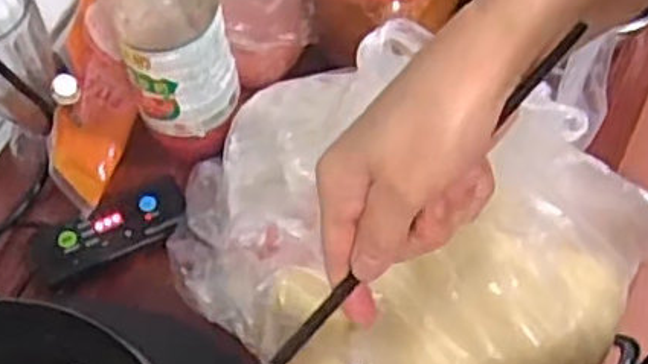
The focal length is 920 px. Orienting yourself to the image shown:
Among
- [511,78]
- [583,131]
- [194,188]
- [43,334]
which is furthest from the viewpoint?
[194,188]

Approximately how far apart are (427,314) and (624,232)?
0.517 feet

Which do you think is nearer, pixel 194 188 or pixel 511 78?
pixel 511 78

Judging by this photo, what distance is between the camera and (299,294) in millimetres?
663

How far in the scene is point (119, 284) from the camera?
2.492 feet

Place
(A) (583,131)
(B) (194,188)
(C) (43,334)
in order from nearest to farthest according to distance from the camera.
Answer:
(C) (43,334)
(A) (583,131)
(B) (194,188)

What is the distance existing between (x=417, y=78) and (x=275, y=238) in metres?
0.34

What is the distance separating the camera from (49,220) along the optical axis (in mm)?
782

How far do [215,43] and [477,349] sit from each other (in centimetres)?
29.6

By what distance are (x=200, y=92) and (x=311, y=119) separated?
0.10 meters

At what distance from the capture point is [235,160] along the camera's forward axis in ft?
2.41

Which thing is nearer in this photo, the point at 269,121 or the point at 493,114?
the point at 493,114

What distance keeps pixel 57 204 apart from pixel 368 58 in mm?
307

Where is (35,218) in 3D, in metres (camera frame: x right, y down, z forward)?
(-0.246, 0.031, 0.780)

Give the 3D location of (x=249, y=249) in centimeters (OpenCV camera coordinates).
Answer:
(-5.7, 5.1, 69.1)

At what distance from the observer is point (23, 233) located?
0.78m

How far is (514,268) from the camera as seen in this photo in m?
0.63

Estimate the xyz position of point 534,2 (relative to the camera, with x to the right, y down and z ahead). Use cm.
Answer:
(8.4, -7.2, 37.1)

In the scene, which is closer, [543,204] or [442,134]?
[442,134]

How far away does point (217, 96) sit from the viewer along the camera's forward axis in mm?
741

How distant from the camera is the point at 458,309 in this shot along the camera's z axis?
2.040ft

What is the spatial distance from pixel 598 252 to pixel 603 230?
0.061 feet

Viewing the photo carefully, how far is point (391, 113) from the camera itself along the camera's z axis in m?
0.38
